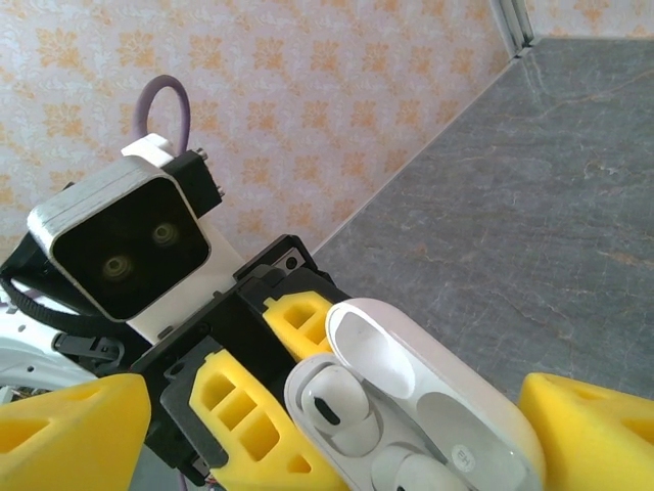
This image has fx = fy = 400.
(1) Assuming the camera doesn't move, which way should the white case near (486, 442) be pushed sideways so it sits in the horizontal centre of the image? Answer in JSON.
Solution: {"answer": "left"}
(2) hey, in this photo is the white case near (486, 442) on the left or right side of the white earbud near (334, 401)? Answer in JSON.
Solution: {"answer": "right"}
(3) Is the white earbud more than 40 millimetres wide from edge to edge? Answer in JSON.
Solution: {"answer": false}
